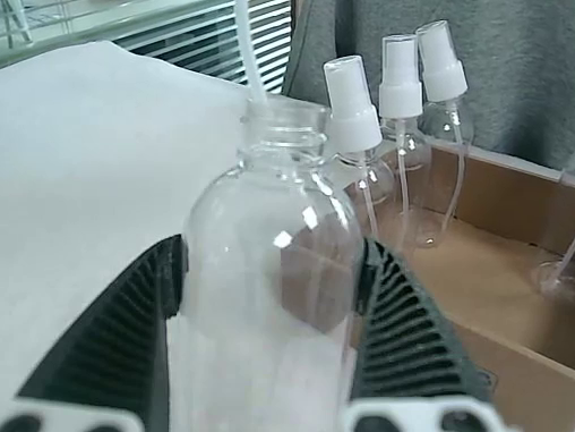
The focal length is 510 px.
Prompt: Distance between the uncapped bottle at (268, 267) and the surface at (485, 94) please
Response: 417 millimetres

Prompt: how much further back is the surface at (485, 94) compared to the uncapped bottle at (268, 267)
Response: 351 millimetres

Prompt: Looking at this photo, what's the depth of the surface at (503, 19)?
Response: 436 millimetres

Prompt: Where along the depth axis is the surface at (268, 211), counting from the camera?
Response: 121 millimetres

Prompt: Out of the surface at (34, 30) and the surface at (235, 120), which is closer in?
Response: The surface at (235, 120)

